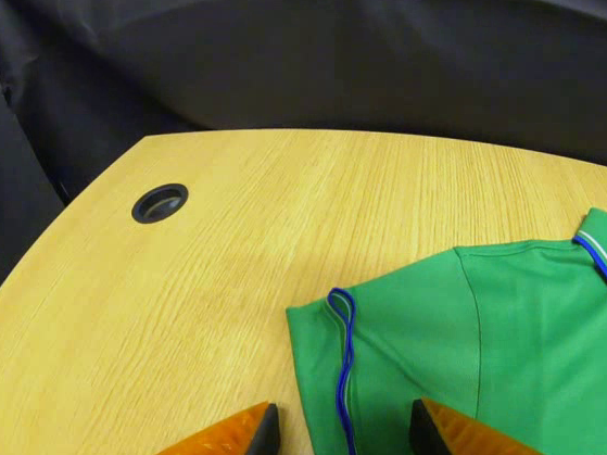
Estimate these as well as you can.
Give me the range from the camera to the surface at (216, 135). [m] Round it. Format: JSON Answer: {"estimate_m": 0.37}
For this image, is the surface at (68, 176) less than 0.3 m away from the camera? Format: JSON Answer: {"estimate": false}
